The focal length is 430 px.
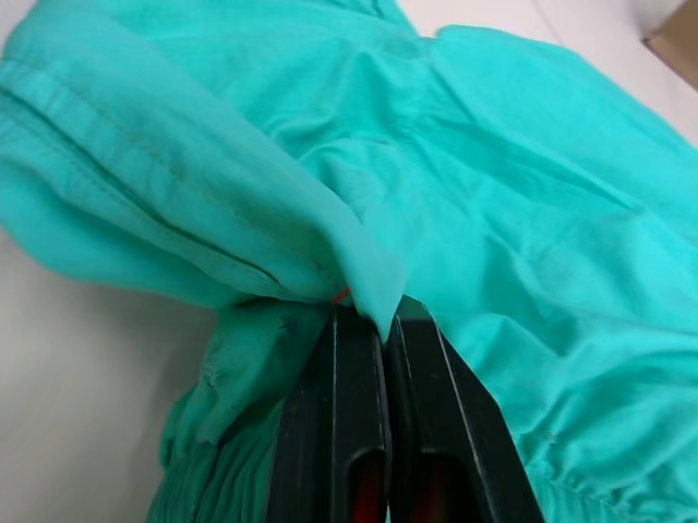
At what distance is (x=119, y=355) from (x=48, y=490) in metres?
0.04

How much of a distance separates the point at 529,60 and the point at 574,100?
0.04 meters

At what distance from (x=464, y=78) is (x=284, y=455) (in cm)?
21.7

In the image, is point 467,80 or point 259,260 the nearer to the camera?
point 259,260

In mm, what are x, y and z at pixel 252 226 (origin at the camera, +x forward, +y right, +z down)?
(81, -18, -6)

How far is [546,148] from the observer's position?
21.9 centimetres

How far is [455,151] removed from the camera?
8.24 inches

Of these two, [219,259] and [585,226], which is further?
[585,226]

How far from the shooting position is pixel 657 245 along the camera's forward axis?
21.1cm

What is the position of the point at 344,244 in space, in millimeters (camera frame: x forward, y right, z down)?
(74, -1, -2)

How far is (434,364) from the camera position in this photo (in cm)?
6.7

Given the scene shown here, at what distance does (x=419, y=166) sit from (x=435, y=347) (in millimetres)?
141

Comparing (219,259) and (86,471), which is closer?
(219,259)

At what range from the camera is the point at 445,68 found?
0.712 ft

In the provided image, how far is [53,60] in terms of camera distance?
0.08m

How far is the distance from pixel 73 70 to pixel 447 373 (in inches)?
3.48

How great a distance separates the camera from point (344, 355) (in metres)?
0.07

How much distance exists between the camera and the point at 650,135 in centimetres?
26.7

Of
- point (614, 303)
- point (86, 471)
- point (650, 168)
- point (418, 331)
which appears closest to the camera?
point (418, 331)

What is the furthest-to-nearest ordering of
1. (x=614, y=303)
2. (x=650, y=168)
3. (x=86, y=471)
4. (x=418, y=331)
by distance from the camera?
1. (x=650, y=168)
2. (x=614, y=303)
3. (x=86, y=471)
4. (x=418, y=331)

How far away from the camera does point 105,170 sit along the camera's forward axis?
0.262 ft

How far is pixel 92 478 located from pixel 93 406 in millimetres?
20

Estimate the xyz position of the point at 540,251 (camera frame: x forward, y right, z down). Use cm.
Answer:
(19.2, 8.6, -0.3)
